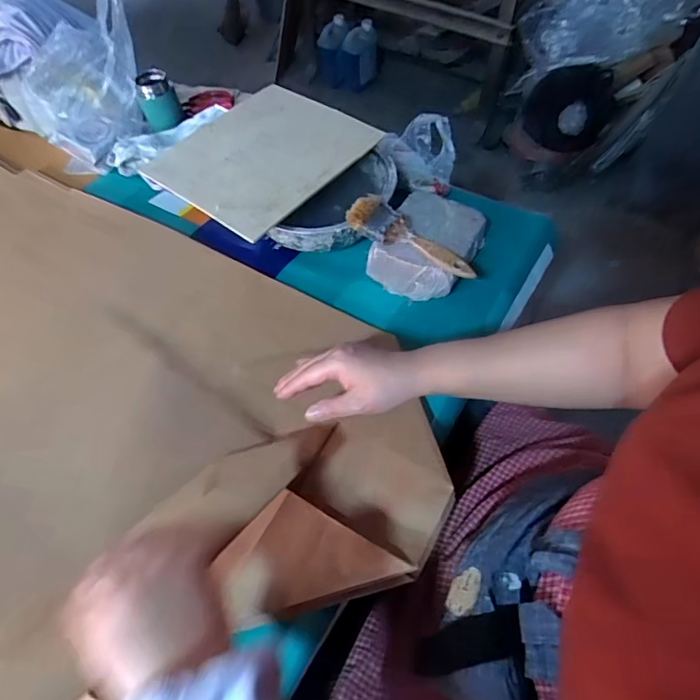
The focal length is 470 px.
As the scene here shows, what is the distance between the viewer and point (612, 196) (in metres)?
1.475

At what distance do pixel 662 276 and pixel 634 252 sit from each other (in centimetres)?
11.6

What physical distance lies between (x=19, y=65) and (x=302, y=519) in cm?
89.8

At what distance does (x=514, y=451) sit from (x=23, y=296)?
668 mm

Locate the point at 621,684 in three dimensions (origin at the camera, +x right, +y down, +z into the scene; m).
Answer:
(0.121, 0.148, 0.208)

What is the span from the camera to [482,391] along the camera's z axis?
0.442 metres

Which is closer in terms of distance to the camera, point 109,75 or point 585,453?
point 585,453

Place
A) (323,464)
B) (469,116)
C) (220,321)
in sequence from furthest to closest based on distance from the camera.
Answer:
(469,116) > (220,321) > (323,464)

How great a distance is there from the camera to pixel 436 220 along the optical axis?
630 millimetres

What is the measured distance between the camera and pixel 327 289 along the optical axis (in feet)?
2.115

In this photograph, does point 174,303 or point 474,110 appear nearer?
point 174,303

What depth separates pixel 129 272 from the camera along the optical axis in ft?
2.081

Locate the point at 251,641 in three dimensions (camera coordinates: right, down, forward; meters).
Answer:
(-0.087, 0.258, 0.415)

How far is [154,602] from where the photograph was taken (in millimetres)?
275

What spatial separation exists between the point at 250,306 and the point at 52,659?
1.369 ft

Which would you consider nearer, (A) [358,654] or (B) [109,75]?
(A) [358,654]

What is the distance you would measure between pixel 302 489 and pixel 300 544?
0.179 feet

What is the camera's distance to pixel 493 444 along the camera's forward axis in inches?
24.45

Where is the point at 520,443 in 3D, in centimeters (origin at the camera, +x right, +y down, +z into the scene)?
(21.9, 11.9, 60.1)

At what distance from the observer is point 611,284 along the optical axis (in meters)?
1.518

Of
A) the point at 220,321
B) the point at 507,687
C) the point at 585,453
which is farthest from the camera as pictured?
the point at 220,321

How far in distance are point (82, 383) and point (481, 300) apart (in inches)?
19.35

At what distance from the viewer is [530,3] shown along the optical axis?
139.6cm
